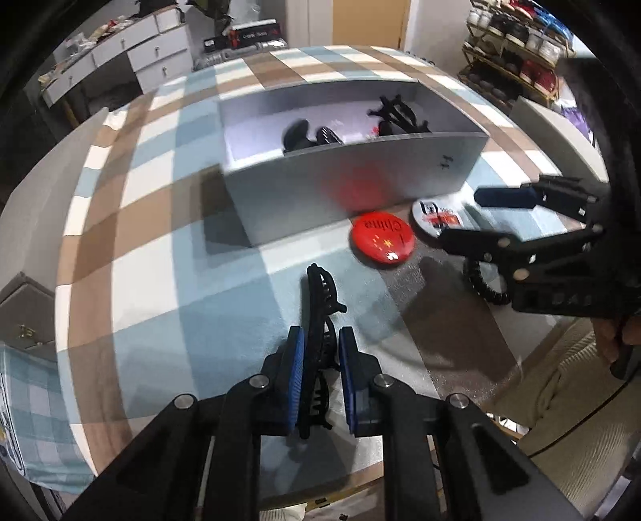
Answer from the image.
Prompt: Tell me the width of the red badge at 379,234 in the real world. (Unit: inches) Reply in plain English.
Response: The physical width of the red badge at 379,234 comes out to 1.6 inches.

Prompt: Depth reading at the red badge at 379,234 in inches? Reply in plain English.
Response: The camera is separated from the red badge at 379,234 by 6.0 inches.

